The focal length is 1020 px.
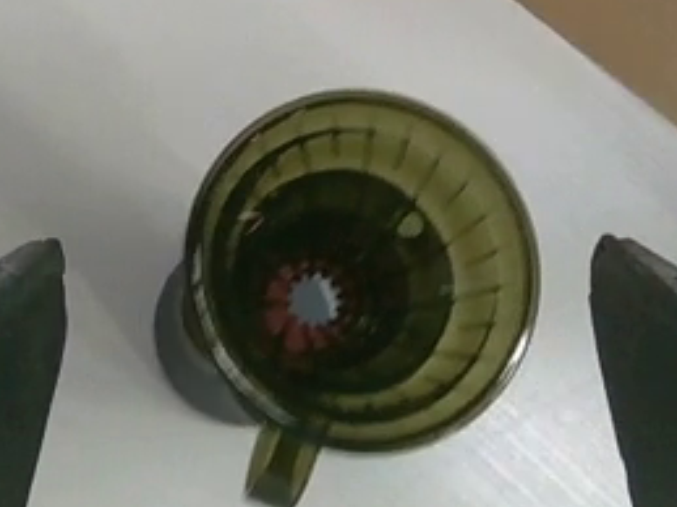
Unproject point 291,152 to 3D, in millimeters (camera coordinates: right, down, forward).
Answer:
(-15, -32, 317)

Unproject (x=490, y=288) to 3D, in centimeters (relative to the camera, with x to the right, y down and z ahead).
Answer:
(4.7, 1.0, 32.2)

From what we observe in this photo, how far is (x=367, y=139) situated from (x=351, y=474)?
0.736ft

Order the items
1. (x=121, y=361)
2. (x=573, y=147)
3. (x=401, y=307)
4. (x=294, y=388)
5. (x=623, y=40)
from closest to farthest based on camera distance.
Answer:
(x=623, y=40) < (x=294, y=388) < (x=401, y=307) < (x=121, y=361) < (x=573, y=147)

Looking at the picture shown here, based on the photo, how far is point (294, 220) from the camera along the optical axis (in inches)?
13.76

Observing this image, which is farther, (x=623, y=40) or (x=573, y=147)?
(x=573, y=147)

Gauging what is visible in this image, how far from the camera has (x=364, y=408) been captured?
0.311 m

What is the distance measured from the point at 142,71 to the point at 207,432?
0.178 meters

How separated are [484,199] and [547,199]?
23.8 centimetres

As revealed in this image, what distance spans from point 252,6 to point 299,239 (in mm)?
208

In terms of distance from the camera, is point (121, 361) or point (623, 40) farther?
point (121, 361)

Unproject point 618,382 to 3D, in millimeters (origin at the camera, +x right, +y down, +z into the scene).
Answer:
(37, 17, 137)

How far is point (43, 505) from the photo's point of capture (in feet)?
1.520

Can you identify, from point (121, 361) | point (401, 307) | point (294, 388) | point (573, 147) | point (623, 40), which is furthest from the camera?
point (573, 147)

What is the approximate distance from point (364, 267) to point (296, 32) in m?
0.204

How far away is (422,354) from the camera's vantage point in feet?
1.093

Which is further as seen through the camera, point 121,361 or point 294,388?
point 121,361

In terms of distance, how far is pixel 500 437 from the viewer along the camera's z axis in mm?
518

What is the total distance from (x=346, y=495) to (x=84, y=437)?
0.408ft

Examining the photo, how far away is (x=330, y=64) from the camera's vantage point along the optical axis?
0.529 meters

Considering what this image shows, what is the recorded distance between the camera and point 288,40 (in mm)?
526

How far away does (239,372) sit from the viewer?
292mm

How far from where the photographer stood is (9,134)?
0.484 metres
